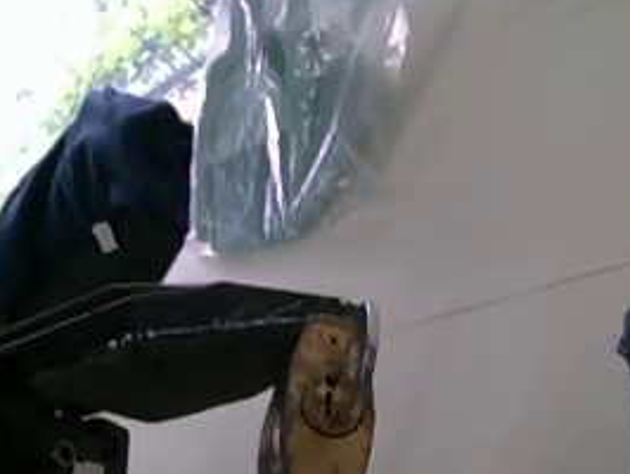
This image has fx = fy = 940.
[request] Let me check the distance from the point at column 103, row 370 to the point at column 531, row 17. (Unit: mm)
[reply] They're about 397 millimetres apart.
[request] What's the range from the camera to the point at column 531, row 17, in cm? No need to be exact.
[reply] About 49 centimetres from the camera.
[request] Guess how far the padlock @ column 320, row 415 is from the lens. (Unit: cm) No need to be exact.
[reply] I'd say 12 centimetres.
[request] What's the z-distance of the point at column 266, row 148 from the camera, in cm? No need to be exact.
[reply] I'd say 54 centimetres.
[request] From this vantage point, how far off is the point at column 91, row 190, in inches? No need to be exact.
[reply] It's about 38 inches away.
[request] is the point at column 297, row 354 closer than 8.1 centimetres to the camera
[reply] no
